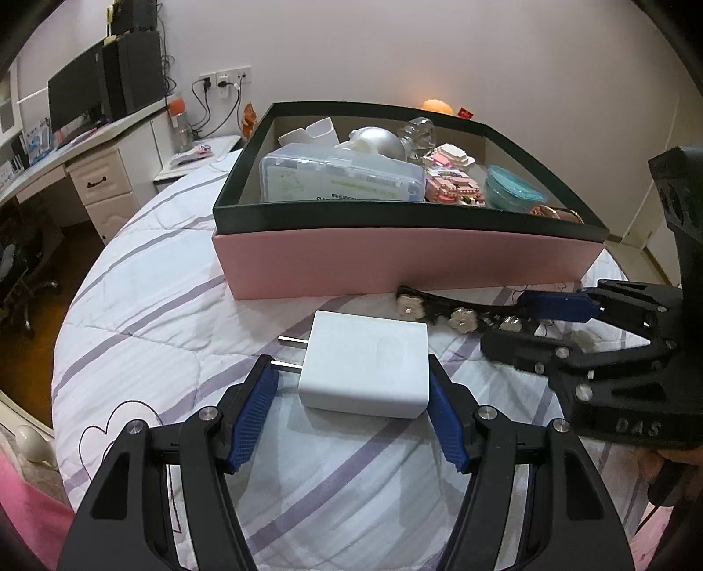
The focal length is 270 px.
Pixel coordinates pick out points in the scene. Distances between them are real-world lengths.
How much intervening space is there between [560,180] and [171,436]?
0.326m

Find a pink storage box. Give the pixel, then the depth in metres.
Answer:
(396, 259), 0.134 metres

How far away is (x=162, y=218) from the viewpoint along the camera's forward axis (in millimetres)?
186

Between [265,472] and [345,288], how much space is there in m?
0.099

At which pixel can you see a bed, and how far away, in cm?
(145, 281), 14.3 cm

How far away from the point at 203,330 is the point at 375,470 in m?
0.107

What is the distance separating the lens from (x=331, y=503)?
81 millimetres

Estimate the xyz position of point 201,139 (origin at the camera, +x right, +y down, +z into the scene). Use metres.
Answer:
(-0.696, -0.723, 1.030)

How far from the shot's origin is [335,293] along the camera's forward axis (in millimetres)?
148

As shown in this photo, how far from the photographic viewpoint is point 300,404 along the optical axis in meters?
0.108

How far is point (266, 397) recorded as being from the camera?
0.099 m

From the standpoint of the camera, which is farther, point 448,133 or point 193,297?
point 448,133

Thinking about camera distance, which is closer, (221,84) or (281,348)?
(281,348)

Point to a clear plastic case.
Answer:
(338, 180)

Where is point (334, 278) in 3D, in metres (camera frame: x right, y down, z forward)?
(-0.005, -0.005, 0.139)

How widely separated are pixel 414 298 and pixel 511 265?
7.0cm

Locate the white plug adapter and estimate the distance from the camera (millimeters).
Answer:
[365,365], 99 millimeters

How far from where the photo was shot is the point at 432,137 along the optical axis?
0.261 m

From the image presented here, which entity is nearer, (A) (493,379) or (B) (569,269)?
(A) (493,379)

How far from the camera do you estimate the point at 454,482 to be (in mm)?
87

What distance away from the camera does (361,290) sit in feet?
0.488
